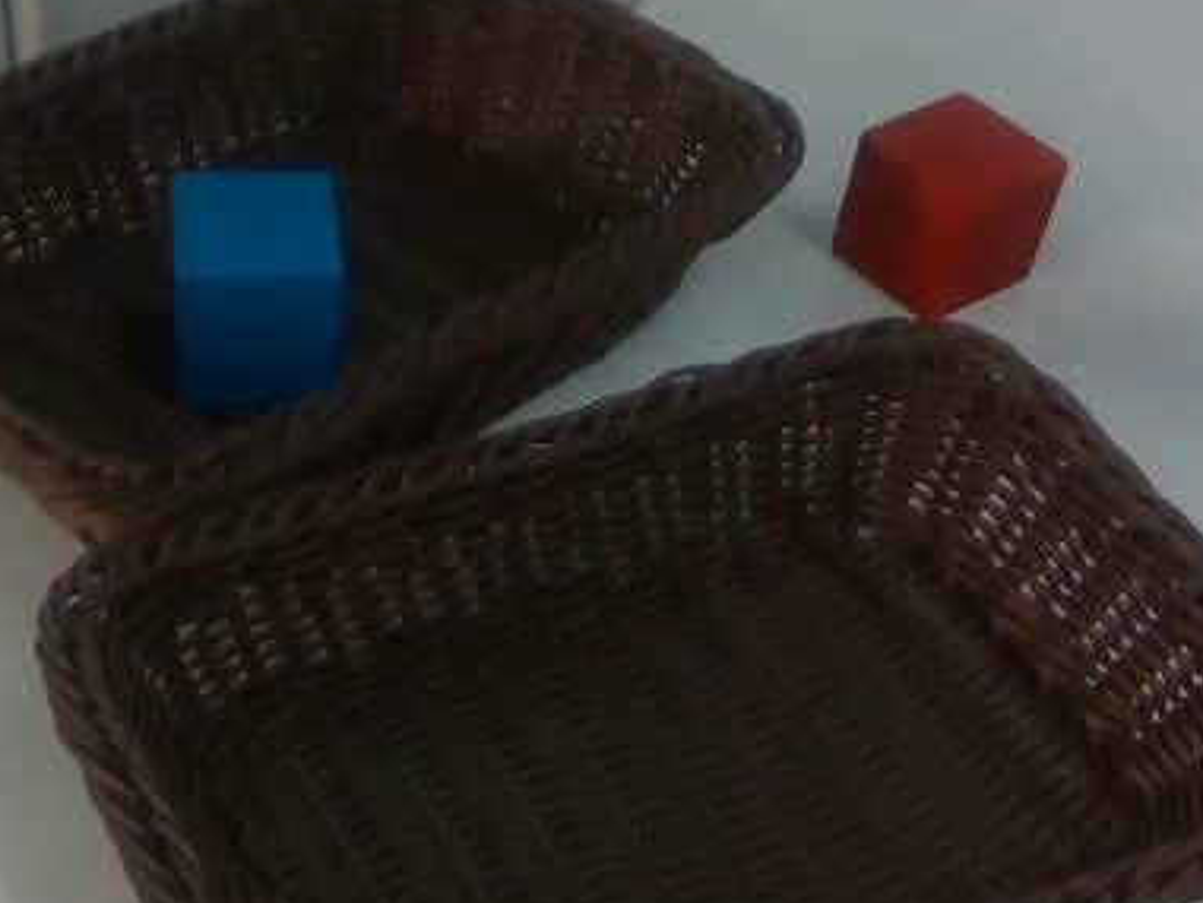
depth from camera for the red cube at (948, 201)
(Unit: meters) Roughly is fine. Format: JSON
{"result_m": 0.64}
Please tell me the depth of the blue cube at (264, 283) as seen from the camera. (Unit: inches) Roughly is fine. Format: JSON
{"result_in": 22}
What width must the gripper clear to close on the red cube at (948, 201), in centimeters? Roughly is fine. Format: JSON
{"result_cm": 8}
